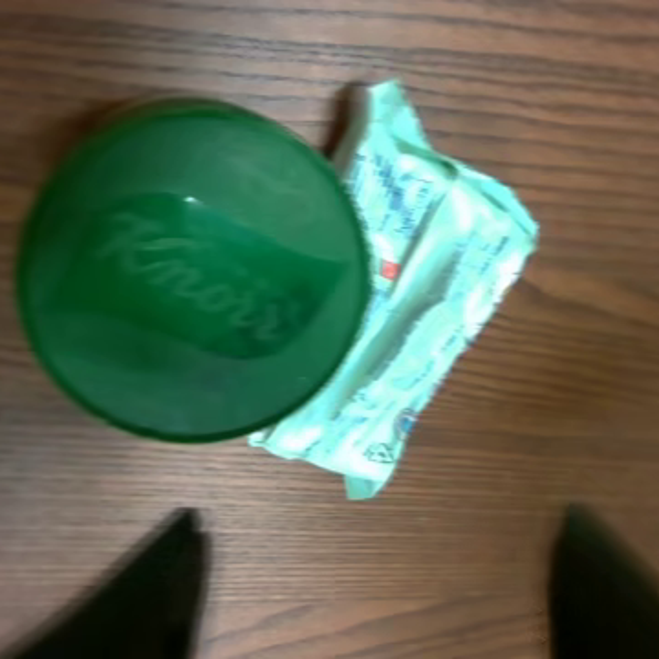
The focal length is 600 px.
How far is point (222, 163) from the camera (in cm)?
10.4
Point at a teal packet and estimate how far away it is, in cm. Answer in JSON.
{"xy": [451, 229], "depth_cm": 17.7}
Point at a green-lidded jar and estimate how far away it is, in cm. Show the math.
Position in the image: (194, 253)
Opposite edges: (39, 196), (347, 350)
Apparent size = sqrt((347 - 39)^2 + (350 - 196)^2) = 344 px
Actual size: about 6.3 cm
Distance = focal length * actual size / apparent size = 600 * 6.3 / 344 = 11.0 cm
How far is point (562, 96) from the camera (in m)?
0.208
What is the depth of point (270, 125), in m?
0.106
